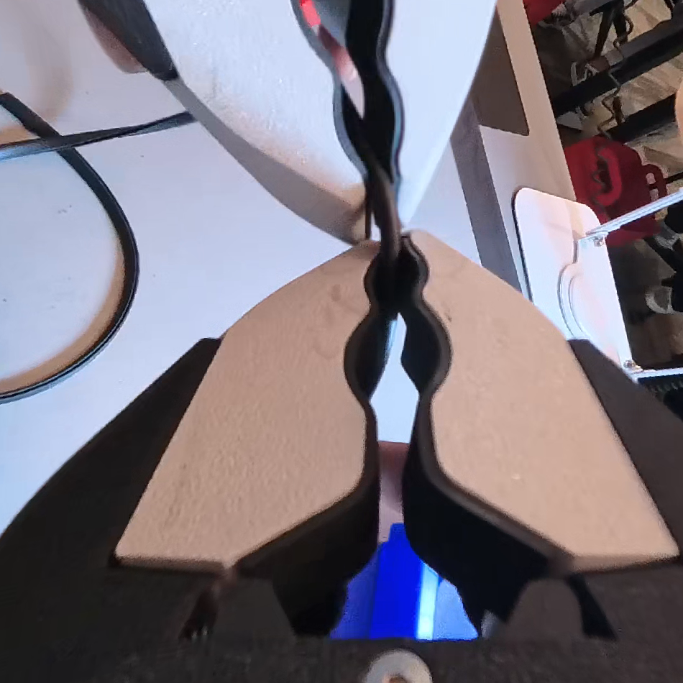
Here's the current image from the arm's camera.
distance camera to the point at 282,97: 0.097 meters
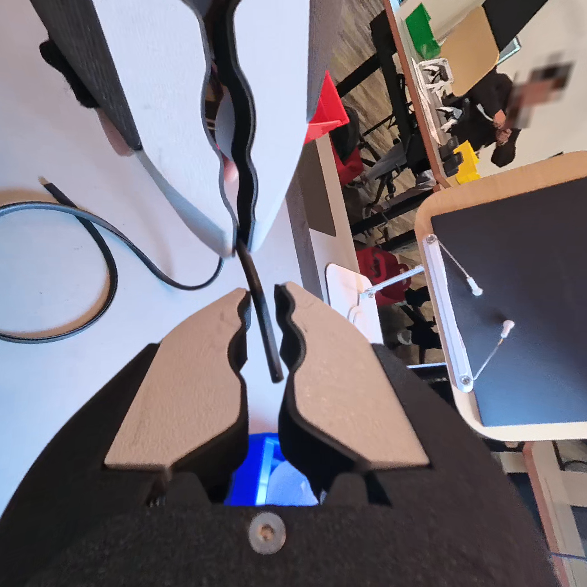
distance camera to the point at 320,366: 0.086 meters
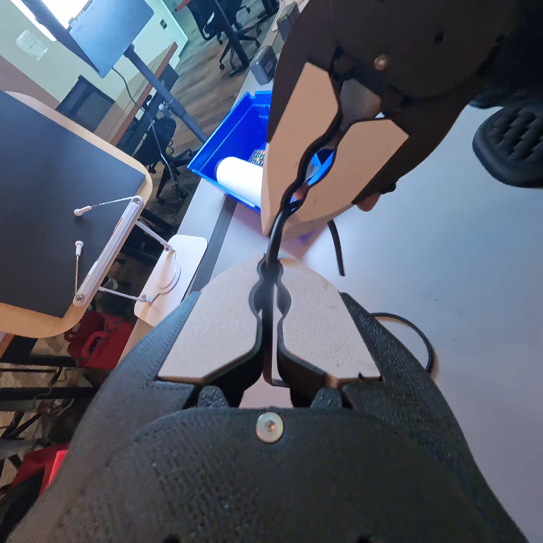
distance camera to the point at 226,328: 0.079 meters
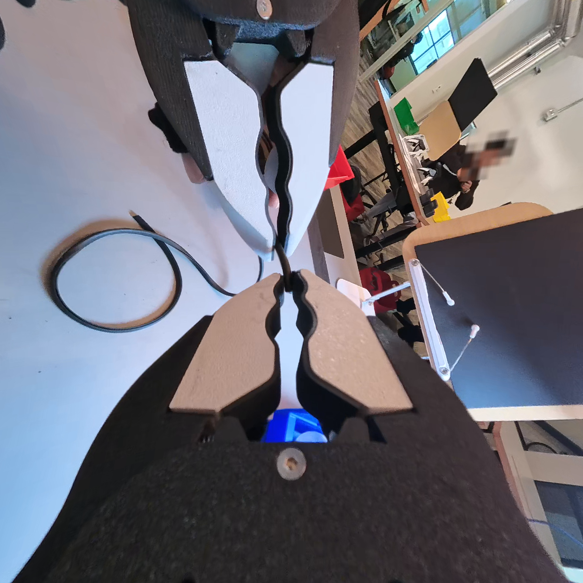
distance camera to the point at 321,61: 0.107 meters
